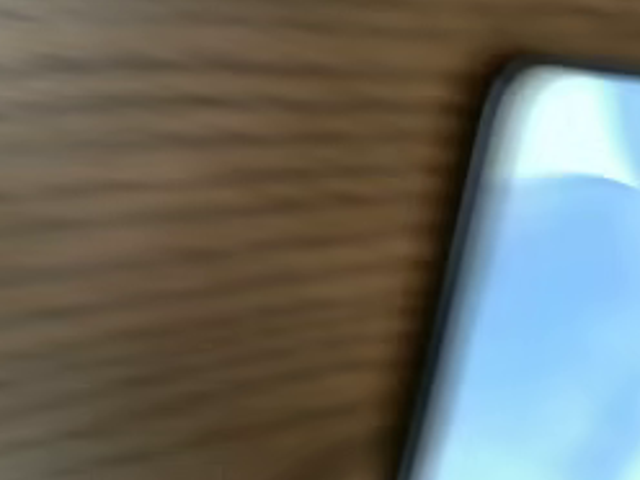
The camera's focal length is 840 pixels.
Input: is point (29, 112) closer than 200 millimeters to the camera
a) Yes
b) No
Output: a
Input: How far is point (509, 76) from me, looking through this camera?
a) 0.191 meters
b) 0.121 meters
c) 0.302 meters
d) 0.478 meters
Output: b
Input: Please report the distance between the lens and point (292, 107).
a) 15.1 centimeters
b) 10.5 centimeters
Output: b
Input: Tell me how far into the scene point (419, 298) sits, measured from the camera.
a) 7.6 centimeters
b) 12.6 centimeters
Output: b
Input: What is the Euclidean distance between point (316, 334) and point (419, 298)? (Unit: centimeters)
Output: 1.8 centimeters
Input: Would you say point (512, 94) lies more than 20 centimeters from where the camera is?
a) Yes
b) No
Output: b
